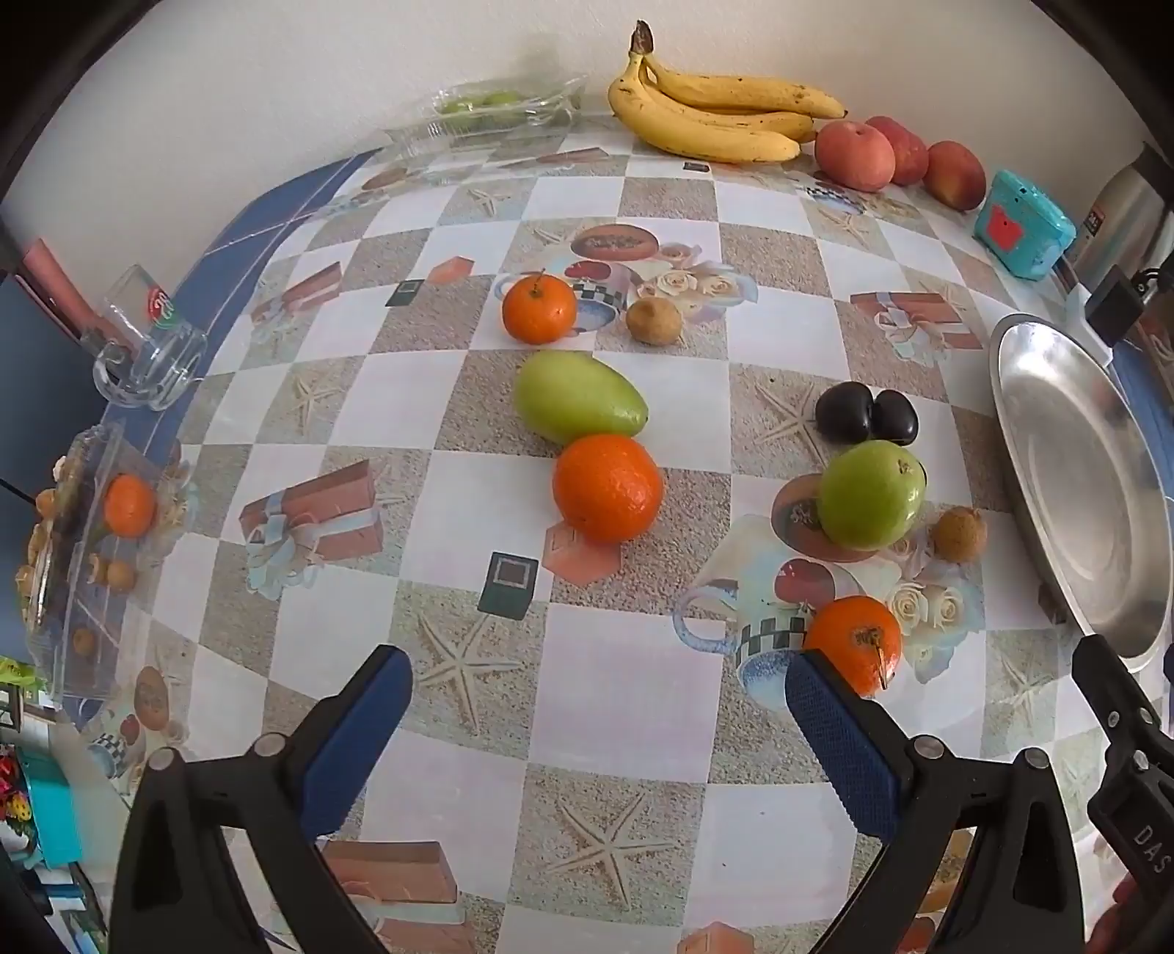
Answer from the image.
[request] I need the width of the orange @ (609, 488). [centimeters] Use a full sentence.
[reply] The real-world width of the orange @ (609, 488) is close to 3.8 centimeters.
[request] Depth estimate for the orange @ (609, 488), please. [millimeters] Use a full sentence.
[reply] From where the picture was taken, the orange @ (609, 488) is about 148 millimeters away.
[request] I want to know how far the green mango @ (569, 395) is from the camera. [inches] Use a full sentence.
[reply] The estimated depth of the green mango @ (569, 395) from the camera is 6.4 inches.
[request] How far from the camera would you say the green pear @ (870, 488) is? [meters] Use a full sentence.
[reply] Along the camera's viewing axis, the green pear @ (870, 488) is 0.130 meters out.
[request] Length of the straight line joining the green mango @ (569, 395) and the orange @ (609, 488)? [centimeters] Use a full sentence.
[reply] The green mango @ (569, 395) and the orange @ (609, 488) are 4.1 centimeters apart.
